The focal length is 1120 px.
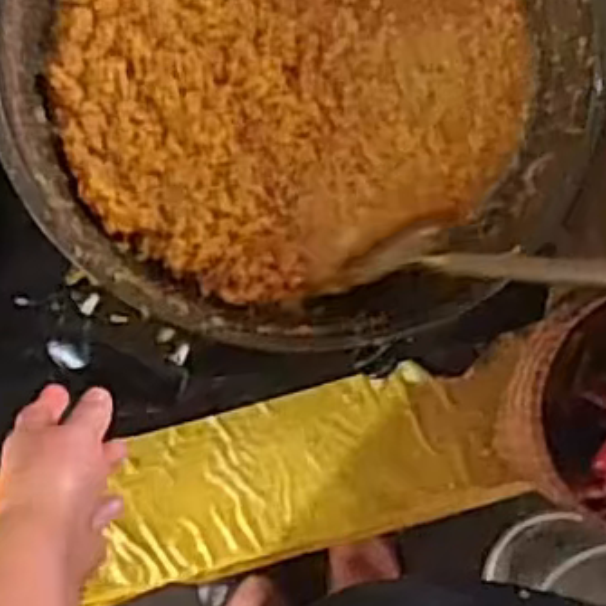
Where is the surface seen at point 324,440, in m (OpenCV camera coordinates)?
(0.018, 0.114, 0.931)

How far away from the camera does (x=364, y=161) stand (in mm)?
768

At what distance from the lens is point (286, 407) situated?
0.932m

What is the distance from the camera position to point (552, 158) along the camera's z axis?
29.46 inches

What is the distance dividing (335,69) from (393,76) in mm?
41

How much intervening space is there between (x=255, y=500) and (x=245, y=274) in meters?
0.262

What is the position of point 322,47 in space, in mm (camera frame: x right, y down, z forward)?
(14, -176, 769)

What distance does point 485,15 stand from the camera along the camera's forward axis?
78.1 centimetres

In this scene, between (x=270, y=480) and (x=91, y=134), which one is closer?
(x=91, y=134)

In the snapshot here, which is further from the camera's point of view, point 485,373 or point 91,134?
point 485,373

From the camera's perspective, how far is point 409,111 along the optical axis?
2.542ft

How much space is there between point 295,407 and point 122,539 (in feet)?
0.587

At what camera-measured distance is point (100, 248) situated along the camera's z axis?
0.701 metres

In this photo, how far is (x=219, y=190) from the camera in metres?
0.742

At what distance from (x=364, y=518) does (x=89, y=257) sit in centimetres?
38.9

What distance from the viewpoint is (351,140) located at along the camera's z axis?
2.518 feet

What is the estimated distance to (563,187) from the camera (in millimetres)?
745

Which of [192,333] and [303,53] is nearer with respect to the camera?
[192,333]

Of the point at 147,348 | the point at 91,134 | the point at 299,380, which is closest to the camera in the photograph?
the point at 147,348

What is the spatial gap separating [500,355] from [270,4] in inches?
14.04

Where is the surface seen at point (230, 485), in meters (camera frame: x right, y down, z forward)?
(-0.060, 0.150, 0.922)

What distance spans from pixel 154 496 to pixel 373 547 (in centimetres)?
35.6

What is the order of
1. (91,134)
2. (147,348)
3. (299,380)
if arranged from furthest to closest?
(299,380), (91,134), (147,348)
